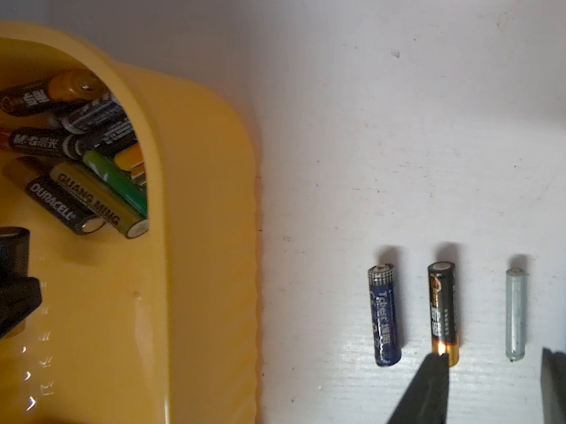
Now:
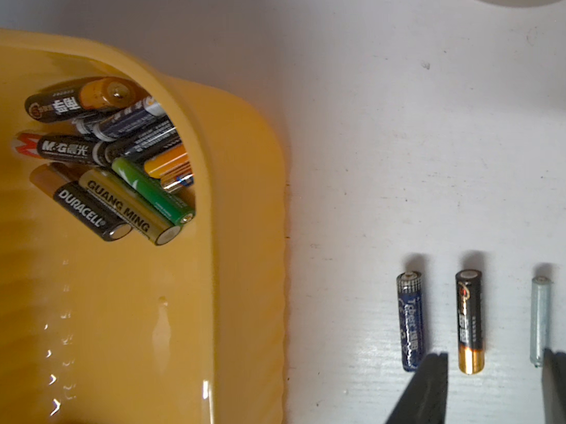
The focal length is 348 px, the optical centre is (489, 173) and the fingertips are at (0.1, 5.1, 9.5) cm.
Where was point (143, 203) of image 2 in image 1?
[114, 196]
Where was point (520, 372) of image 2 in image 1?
[497, 367]
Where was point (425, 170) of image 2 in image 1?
[396, 160]
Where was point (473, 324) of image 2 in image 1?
[445, 317]
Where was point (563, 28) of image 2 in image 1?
[533, 13]
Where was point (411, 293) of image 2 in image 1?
[382, 285]
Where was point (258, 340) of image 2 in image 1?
[224, 334]
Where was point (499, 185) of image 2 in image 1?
[472, 175]
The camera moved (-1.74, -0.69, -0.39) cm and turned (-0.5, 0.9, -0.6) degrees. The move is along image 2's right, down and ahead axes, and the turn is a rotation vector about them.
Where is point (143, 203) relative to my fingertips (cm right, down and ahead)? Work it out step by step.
In image 1: (114, 196)
Lens distortion: small
Corrected for the turn = (114, 196) rotated by (0.5, -0.9, 0.6) degrees = (102, 189)
Parallax in x = 102 − 143 = -41 px
Pixels from centre = 102 − 489 = -387 px
Depth = (focal length × move right − pixels from centre × move ahead) ÷ parallax = (348 × (-1.74) − (-387) × (-0.39)) ÷ (-41) = (-605.52 − 150.93) ÷ (-41) = -756.45 ÷ (-41) = 18.5 cm
Right of the camera = (x − centre x) × depth ÷ focal length = (143 − 489) × 18.5 ÷ 348 = -18.4 cm
Down from the camera = (y − centre y) × depth ÷ focal length = (203 − 173) × 18.5 ÷ 348 = 1.6 cm
Offset = (right, down, depth) − fingertips = (-18.4, 1.6, 18.5) − (0.1, 5.1, 9.5) = (-18.5, -3.5, 9.0) cm
Between the fingers? no
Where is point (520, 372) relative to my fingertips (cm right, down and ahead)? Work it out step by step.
In image 1: (497, 367)
Lens distortion: small
Corrected for the turn = (497, 367) rotated by (0.5, -0.9, 0.6) degrees = (490, 363)
Parallax in x = 490 − 520 = -30 px
Pixels from centre = 490 − 489 = 1 px
Depth = (focal length × move right − pixels from centre × move ahead) ÷ parallax = (348 × (-1.74) − 1 × (-0.39)) ÷ (-30) = (-605.52 − (-0.39)) ÷ (-30) = -605.13 ÷ (-30) = 20.2 cm
Right of the camera ≈ 1.8 cm
Down from the camera ≈ 10.8 cm
Offset = (right, down, depth) − fingertips = (1.8, 10.8, 20.2) − (0.1, 5.1, 9.5) = (1.7, 5.7, 10.7) cm
Between the fingers? no
